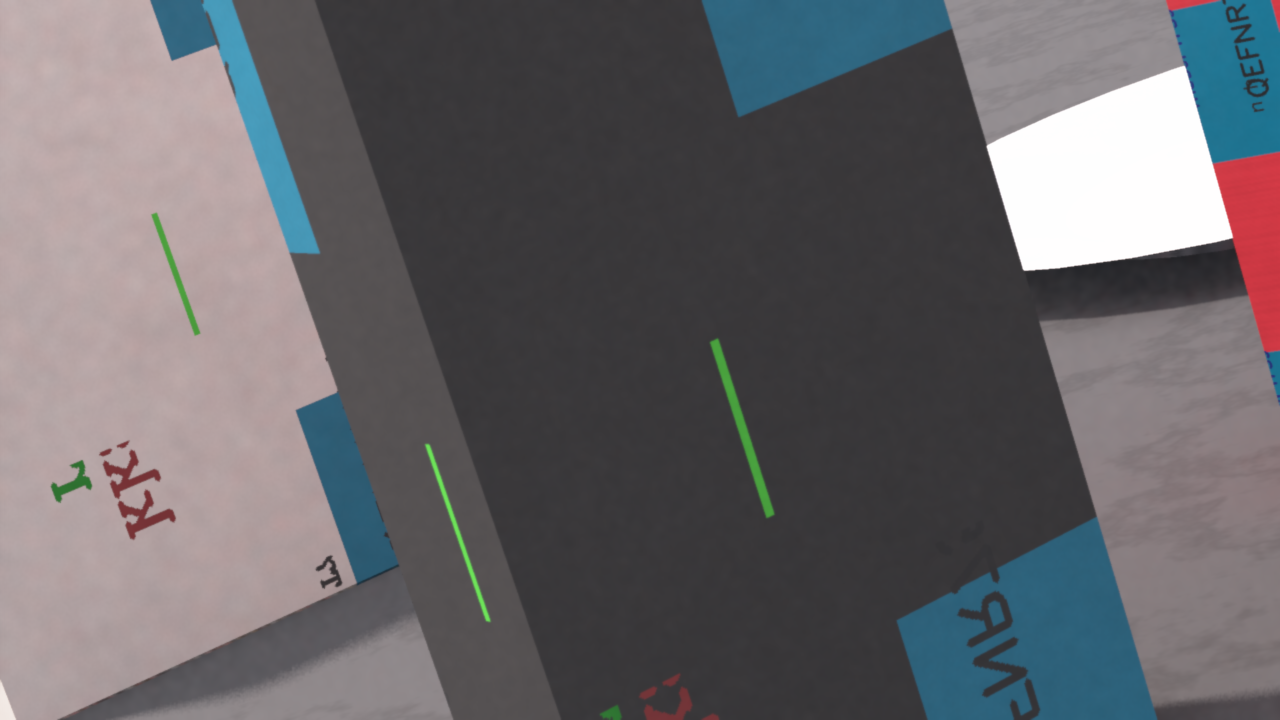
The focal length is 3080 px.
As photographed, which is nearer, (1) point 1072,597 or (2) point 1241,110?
(1) point 1072,597

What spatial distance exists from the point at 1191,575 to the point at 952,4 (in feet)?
2.674

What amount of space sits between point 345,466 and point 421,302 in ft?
1.045

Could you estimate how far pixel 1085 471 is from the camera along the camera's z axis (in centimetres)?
64.5

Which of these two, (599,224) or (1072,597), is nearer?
(599,224)

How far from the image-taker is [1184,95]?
93.6 centimetres

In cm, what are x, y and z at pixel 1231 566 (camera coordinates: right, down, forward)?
(10.8, 3.8, 56.2)

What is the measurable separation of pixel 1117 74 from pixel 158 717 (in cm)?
50.3

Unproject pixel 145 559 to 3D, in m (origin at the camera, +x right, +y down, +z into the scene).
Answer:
(-0.114, 0.046, 0.713)

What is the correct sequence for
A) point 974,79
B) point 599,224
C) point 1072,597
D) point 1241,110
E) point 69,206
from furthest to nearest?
point 974,79 → point 69,206 → point 1241,110 → point 1072,597 → point 599,224

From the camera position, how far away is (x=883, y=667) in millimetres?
460

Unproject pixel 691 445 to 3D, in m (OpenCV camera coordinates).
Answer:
(0.007, 0.012, 0.442)

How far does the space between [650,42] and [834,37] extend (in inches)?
1.21

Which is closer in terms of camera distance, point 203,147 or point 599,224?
point 599,224

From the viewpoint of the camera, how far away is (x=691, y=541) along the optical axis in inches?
17.44

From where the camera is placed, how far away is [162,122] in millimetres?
709

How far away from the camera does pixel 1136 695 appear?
48.3 cm

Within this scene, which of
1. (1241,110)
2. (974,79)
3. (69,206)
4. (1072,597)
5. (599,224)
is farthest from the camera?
(974,79)

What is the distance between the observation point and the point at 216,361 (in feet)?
2.358

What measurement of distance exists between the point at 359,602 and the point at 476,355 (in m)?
0.308

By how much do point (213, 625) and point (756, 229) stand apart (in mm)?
311

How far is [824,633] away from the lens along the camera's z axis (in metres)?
0.455

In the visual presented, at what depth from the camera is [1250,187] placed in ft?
1.825
